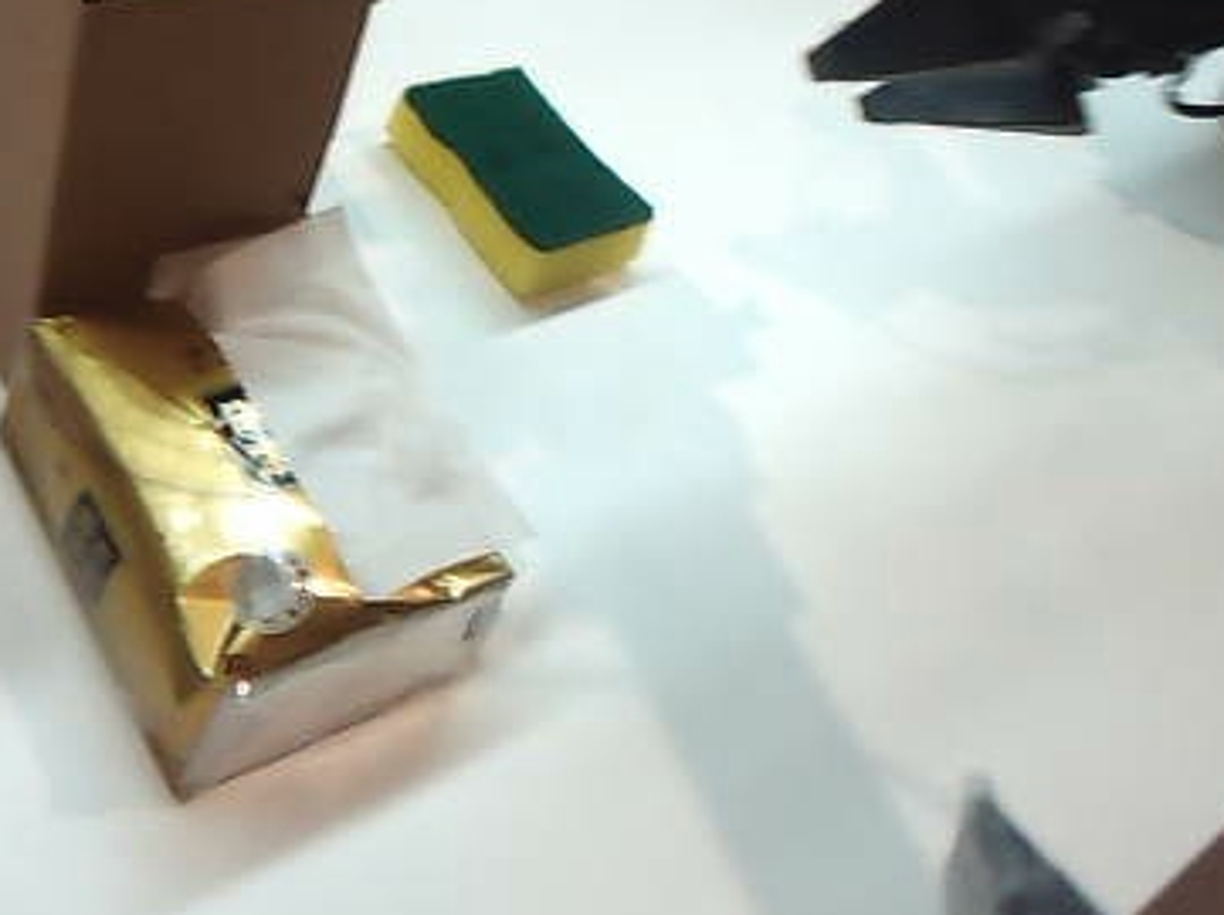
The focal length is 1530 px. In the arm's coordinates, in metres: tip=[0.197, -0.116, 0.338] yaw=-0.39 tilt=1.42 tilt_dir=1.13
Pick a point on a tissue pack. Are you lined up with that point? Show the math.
Tissue pack: pixel (259, 520)
Going straight down, the gripper lands: below the picture
Error right in the picture ≈ -0.001 m
Error up in the picture ≈ 0.234 m
Picture right, in the arm's axes = (cos(yaw), sin(yaw)) = (cos(-0.39), sin(-0.39)) = (0.925, -0.380)
Picture up, in the arm's axes = (-sin(yaw), cos(yaw)) = (0.380, 0.925)
Move = error right × picture right + error up × picture up = -0.001 × (0.925, -0.380) + 0.234 × (0.380, 0.925) = (0.088, 0.217) m
Goal = tip + move = (0.197, -0.116) + (0.088, 0.217) = (0.285, 0.101) m
Length of the move = √(0.088² + 0.217²) = 0.234 m
Lined up (within 0.02 m)? 0.234 ≥ 0.02, so no
